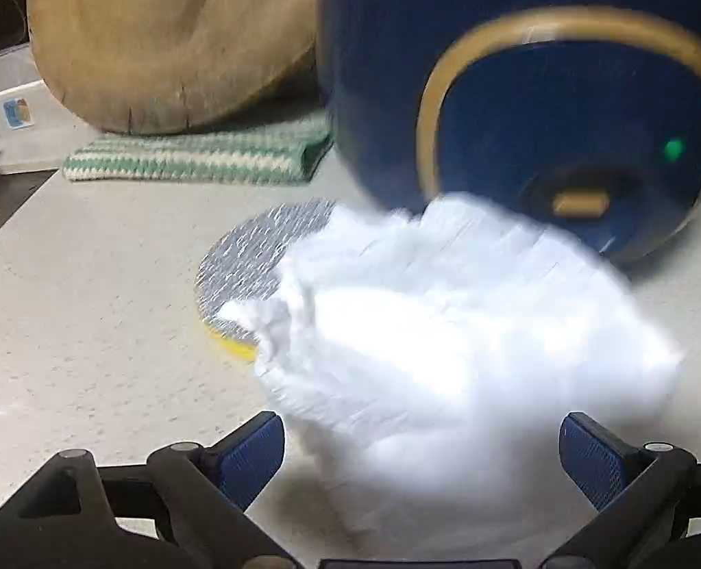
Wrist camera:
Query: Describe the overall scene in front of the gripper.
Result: A crumpled white cloth or paper lies on a pale speckled countertop, partly covering a round silver item with a yellow edge. Behind it are a dark blue appliance with gold-coloured trim, a folded cloth and a round wooden object. The two jaws of a black gripper reach in from the bottom.
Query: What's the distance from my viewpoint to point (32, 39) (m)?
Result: Its depth is about 0.404 meters.
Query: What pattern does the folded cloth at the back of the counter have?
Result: It has green and white stripes with a zigzag, woven look.
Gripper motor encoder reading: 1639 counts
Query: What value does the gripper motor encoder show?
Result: 1639 counts
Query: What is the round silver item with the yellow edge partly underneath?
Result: The crumpled white material
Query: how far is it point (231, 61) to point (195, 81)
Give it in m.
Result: ~0.036 meters
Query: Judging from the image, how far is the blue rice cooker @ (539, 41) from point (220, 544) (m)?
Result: roughly 0.152 meters
